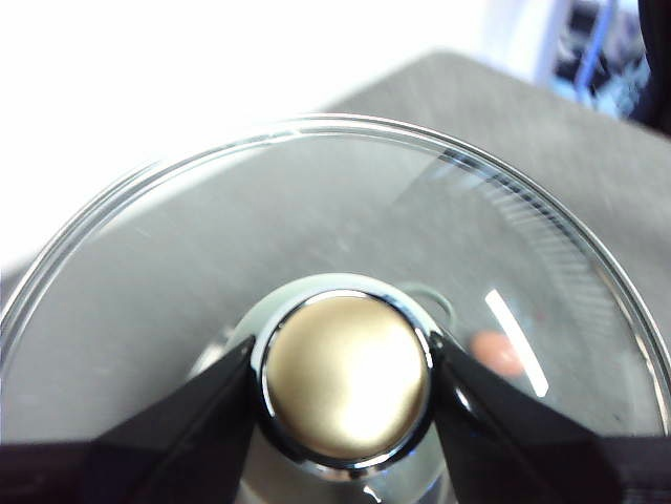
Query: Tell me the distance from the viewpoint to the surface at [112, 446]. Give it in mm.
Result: The surface at [112, 446] sits about 61 mm away.
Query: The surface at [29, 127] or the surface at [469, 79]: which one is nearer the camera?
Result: The surface at [29, 127] is the nearer one.
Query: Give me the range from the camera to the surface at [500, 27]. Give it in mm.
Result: Roughly 1187 mm.
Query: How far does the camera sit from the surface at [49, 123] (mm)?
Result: I'd say 579 mm.
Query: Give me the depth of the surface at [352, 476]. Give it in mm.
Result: The surface at [352, 476] sits about 101 mm away.
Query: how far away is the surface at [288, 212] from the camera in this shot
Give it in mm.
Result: Depth: 695 mm.
